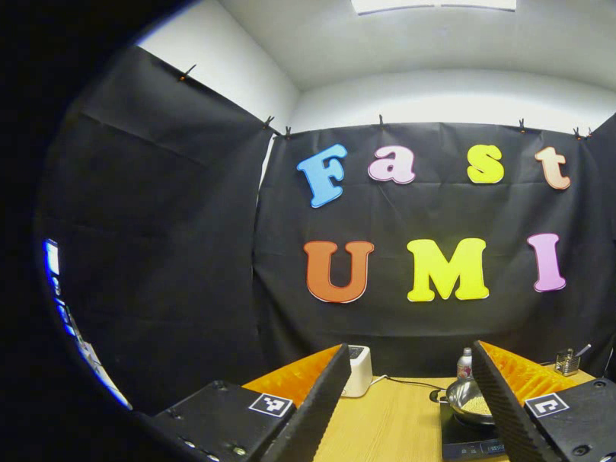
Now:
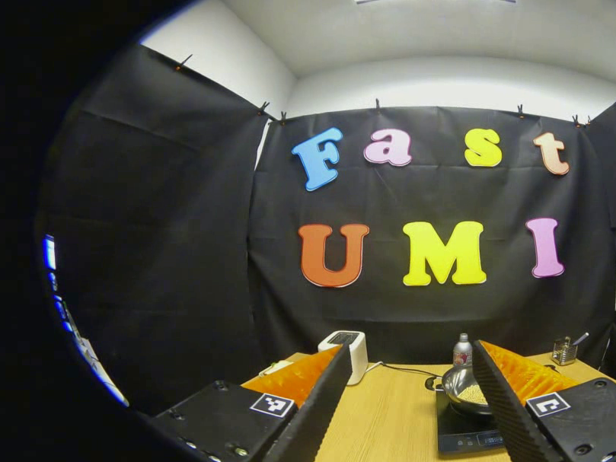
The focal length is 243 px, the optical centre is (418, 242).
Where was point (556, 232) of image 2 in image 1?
[558, 247]
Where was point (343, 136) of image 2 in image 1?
[348, 153]
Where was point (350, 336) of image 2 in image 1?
[355, 350]
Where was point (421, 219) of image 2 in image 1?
[425, 236]
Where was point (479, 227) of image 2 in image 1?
[482, 243]
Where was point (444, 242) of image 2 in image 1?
[447, 259]
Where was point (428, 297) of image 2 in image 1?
[432, 312]
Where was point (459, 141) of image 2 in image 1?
[462, 158]
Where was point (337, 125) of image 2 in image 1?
[341, 141]
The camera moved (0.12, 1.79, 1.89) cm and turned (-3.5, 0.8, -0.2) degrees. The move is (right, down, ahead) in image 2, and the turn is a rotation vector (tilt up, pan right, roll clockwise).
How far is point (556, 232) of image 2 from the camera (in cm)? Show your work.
In image 1: (558, 247)
Lens distortion: too large to triangulate
Depth ~ 104.1 cm
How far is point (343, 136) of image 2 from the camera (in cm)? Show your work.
In image 1: (348, 153)
Lens distortion: too large to triangulate
Depth ~ 121.2 cm
